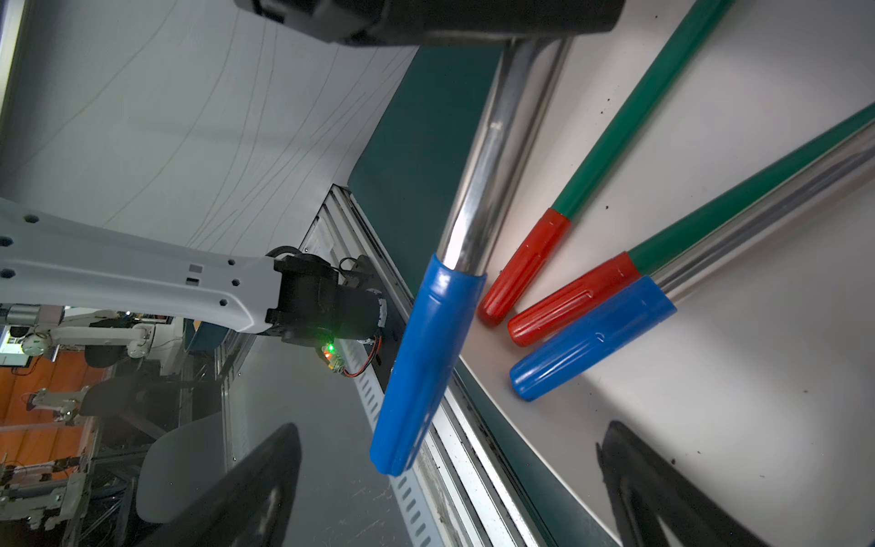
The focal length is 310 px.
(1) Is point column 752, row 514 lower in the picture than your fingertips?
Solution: Yes.
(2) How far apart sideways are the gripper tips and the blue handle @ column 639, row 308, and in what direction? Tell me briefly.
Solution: It comes to 11.4 centimeters to the right.
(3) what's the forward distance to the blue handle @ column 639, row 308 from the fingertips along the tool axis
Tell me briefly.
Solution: Approximately 9.2 centimeters.
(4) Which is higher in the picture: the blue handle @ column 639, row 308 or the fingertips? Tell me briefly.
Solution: In the picture, the blue handle @ column 639, row 308 appears higher than the fingertips.
